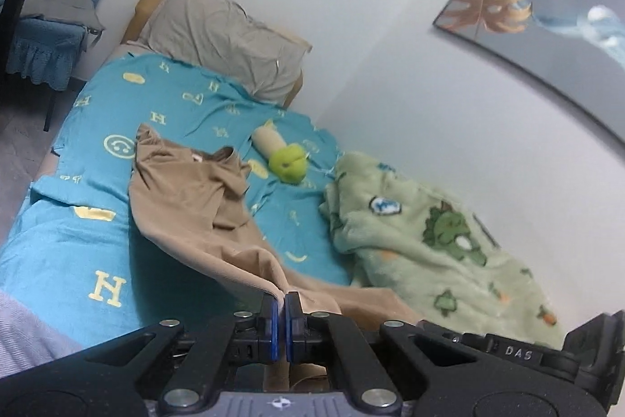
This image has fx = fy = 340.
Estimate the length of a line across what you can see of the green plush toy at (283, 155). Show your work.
True size ≈ 21.2 cm
Edges: (255, 129), (305, 176)
Size in the image = √((305 − 255)² + (176 − 129)²) = 69 px
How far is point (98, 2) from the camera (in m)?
1.140
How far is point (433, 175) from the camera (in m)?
1.201
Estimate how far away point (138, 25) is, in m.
1.189
